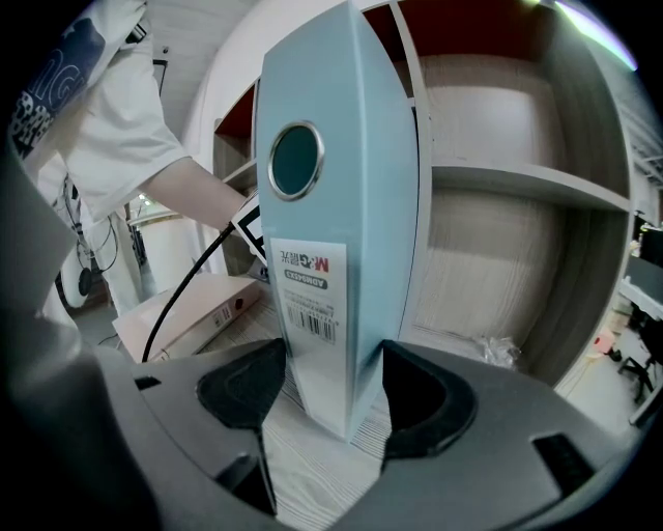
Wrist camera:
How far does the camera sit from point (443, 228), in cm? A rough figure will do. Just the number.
23
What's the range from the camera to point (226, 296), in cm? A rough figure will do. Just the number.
32
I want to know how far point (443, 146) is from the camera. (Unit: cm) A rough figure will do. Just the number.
19
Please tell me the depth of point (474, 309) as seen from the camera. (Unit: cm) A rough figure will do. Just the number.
22
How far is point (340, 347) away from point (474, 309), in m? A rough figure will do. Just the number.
0.30
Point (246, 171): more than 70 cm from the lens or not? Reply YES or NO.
NO
